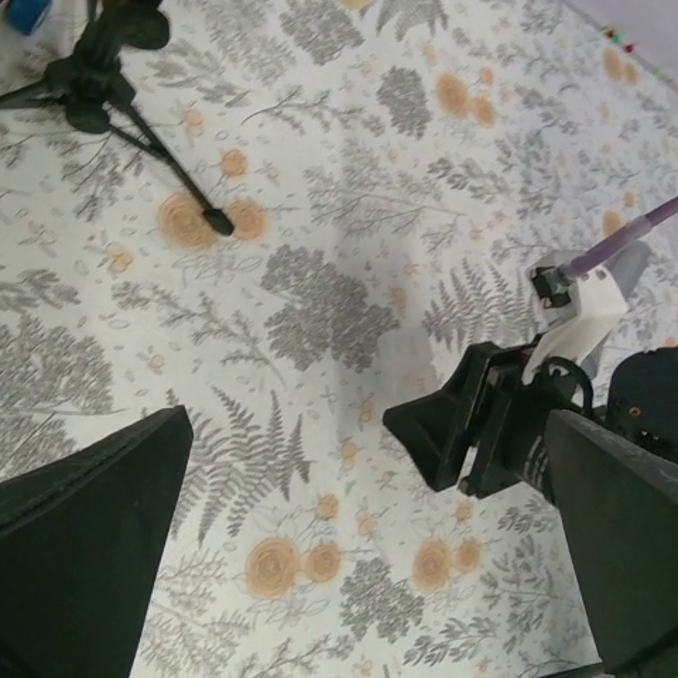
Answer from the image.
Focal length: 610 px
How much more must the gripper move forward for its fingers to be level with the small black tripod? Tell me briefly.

21.4 centimetres along the approach axis.

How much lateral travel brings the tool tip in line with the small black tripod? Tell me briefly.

About 14.5 centimetres left.

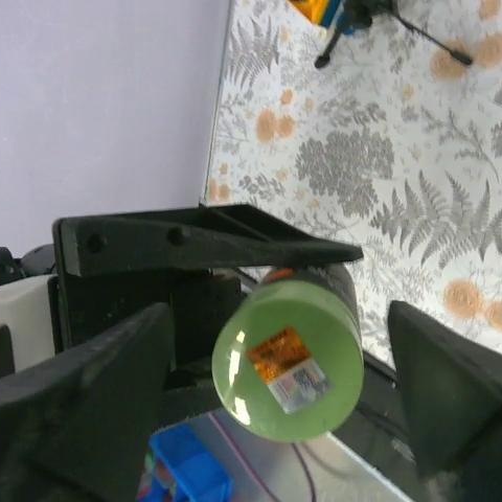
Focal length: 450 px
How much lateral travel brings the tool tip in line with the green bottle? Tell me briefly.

About 0.3 centimetres right.

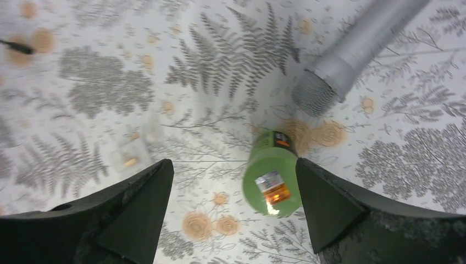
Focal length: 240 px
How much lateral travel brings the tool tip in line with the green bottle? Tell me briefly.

About 2.8 centimetres right.

